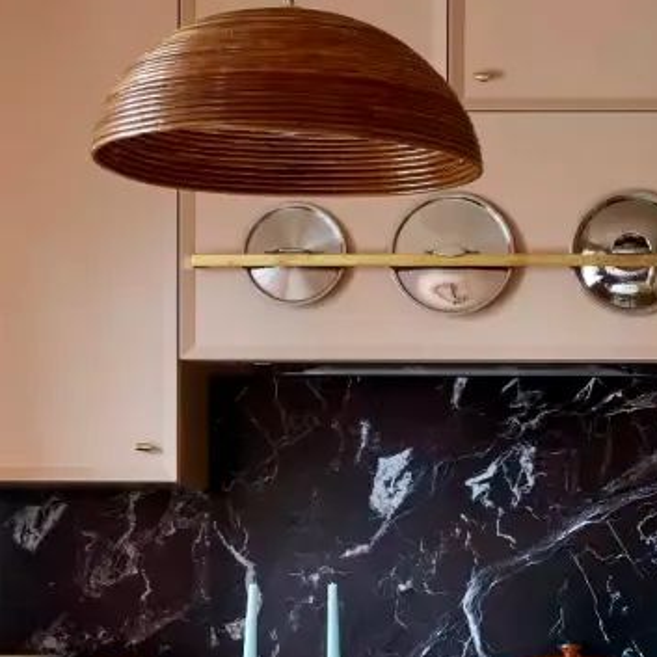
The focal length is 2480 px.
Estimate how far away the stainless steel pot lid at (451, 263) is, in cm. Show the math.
Edge pixels: (391, 248), (520, 248)
True size ≈ 25.3 cm
Size in pixels = 520 - 391 = 129 px
Distance from the camera = focal length * true size / size in pixels = 2480 * 25.3 / 129 = 486.4 cm
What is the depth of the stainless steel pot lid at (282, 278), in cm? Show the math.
Edge pixels: (241, 248), (351, 248)
True size ≈ 21.7 cm
Size in pixels = 351 - 241 = 110 px
Distance from the camera = focal length * true size / size in pixels = 2480 * 21.7 / 110 = 489.2 cm
